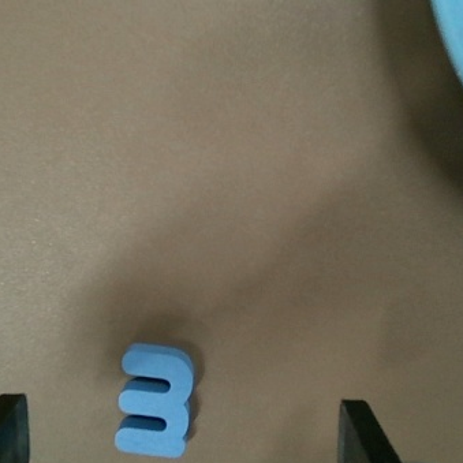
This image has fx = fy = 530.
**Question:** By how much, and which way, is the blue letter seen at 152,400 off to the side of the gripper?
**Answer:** 0.4 in left

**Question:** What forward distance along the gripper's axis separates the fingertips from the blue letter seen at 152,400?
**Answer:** 0.4 in

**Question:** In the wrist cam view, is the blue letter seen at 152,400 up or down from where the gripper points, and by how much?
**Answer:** 0.1 in up

